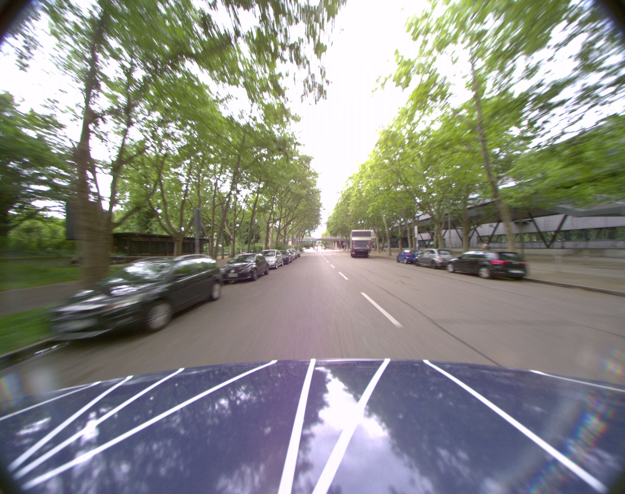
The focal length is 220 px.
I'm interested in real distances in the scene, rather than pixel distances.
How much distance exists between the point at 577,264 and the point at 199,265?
2340 centimetres

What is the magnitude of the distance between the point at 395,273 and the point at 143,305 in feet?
40.5

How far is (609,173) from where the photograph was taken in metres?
12.6

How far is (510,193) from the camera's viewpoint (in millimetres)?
18450

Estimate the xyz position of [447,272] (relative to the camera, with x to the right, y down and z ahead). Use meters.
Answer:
(8.58, 1.49, 14.03)

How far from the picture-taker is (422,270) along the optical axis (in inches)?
590

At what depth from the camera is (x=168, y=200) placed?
2420 centimetres

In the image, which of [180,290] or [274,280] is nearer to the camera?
[180,290]

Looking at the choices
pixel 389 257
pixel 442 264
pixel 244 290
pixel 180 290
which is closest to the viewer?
pixel 180 290

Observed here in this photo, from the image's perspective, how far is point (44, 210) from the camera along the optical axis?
843 inches

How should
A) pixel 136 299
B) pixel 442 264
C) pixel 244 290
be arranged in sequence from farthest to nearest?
pixel 442 264, pixel 244 290, pixel 136 299

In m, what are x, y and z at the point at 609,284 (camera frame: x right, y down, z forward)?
(11.93, 1.40, 8.84)

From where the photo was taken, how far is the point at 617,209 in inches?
714

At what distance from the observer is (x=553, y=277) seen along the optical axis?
35.6ft

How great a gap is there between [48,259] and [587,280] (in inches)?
1265

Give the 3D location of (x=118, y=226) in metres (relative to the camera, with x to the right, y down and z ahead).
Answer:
(-12.79, -1.50, 14.42)

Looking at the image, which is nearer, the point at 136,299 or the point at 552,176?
the point at 136,299

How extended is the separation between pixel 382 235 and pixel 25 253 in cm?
6322

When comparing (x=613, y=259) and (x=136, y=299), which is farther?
(x=613, y=259)

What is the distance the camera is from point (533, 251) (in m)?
25.3

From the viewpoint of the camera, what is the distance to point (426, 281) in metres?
10.2

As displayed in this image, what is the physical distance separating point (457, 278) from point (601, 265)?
11394mm

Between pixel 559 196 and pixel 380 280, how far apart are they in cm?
1748
